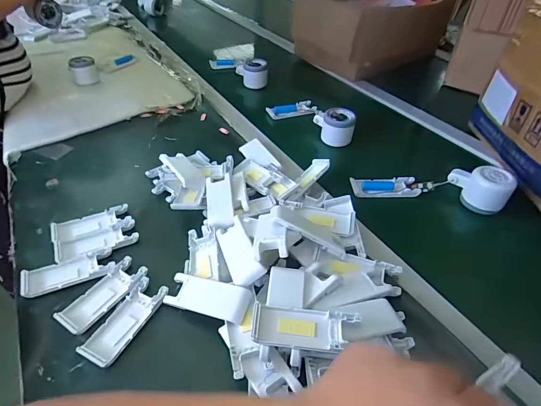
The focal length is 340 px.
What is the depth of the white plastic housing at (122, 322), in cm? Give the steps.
Edge pixels: (162, 286), (91, 362)
Physical size ≈ 11.8 cm
Size in the image = sqrt((162 - 91)^2 + (362 - 286)^2) = 104 px
Depth = focal length * physical size / size in the image = 340 * 11.8 / 104 = 38.6 cm
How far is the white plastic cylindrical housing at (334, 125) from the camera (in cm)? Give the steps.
Edge pixels: (313, 120), (356, 120)
Physical size ≈ 8.3 cm
Size in the image = 356 - 313 = 43 px
Depth = focal length * physical size / size in the image = 340 * 8.3 / 43 = 65.6 cm
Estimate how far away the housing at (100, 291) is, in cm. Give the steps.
Edge pixels: (65, 328), (143, 266)
Physical size ≈ 12.1 cm
Size in the image = sqrt((143 - 65)^2 + (328 - 266)^2) = 100 px
Depth = focal length * physical size / size in the image = 340 * 12.1 / 100 = 41.1 cm
